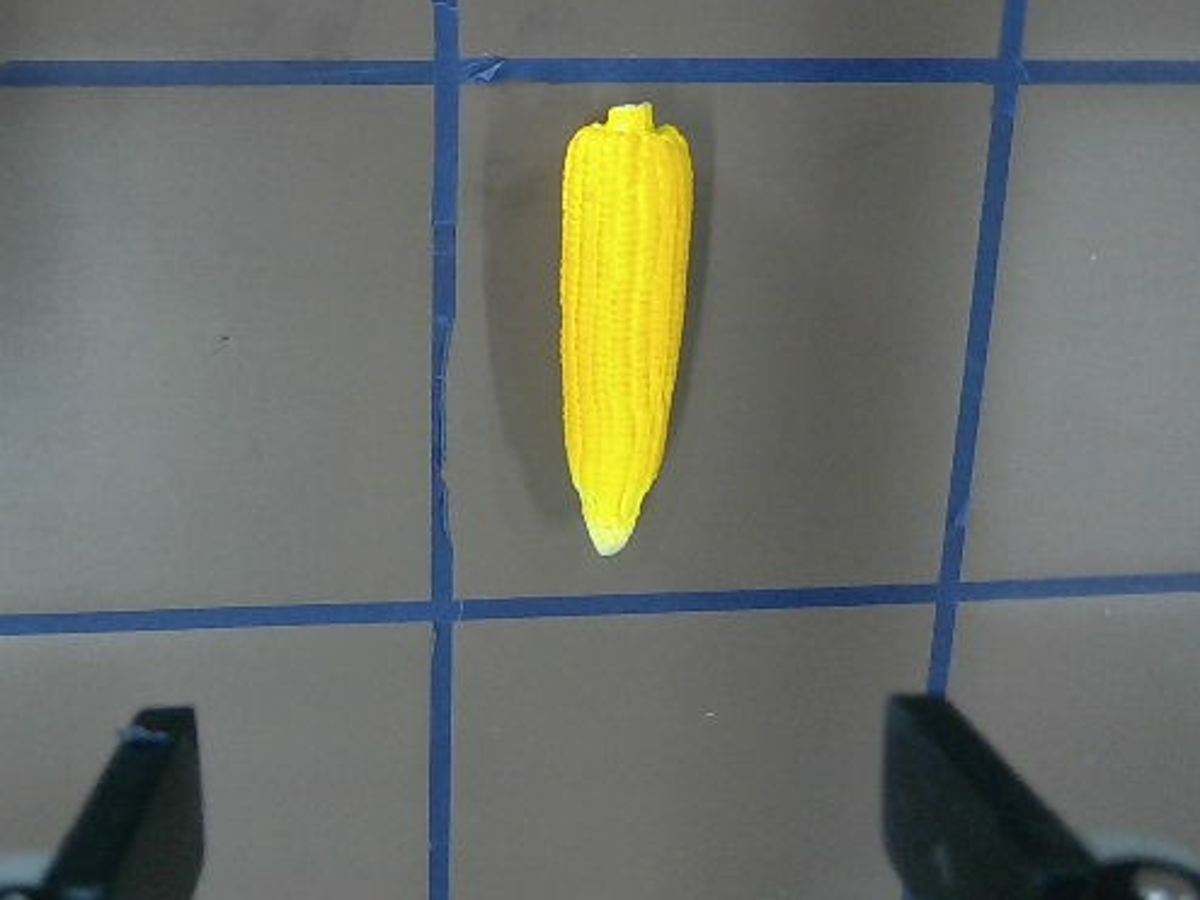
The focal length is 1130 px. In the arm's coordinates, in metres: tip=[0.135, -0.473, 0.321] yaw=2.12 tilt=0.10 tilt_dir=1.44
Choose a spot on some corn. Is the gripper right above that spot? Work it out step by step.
Corn: pixel (626, 166)
Spot straight below the gripper: (426, 334)
Offset right in the image ≈ 0.076 m
Offset up in the image ≈ 0.070 m
Image right, in the arm's axes = (cos(yaw), sin(yaw)) = (cos(2.12), sin(2.12)) = (-0.522, 0.853)
Image up, in the arm's axes = (-sin(yaw), cos(yaw)) = (-0.853, -0.522)
Move = offset right × image right + offset up × image up = 0.076 × (-0.522, 0.853) + 0.070 × (-0.853, -0.522) = (-0.099, 0.028) m
Goal = tip + move = (0.135, -0.473) + (-0.099, 0.028) = (0.036, -0.445) m
Distance to move = √((-0.099)² + 0.028²) = 0.103 m
Lined up (within 0.02 m)? 0.103 ≥ 0.02, so no
